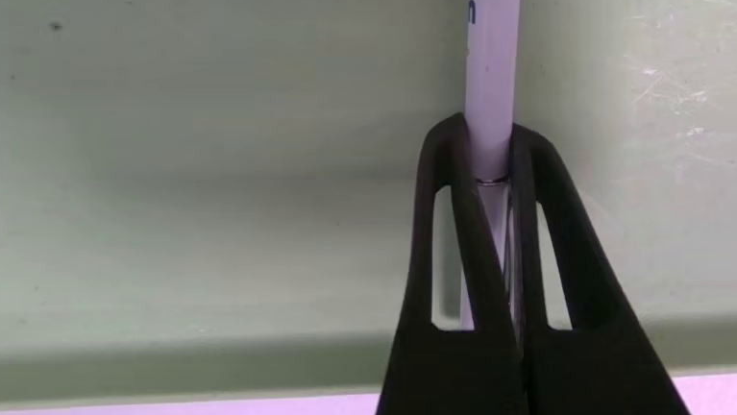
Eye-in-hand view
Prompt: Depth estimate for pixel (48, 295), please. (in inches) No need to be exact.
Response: 6 in.

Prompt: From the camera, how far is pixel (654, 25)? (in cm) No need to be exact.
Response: 11 cm.

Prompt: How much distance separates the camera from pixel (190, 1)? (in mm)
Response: 119 mm.

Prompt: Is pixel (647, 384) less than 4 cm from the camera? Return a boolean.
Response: False

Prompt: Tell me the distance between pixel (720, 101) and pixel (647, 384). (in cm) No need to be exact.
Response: 7 cm.

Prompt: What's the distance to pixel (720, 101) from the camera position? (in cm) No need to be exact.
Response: 12 cm.

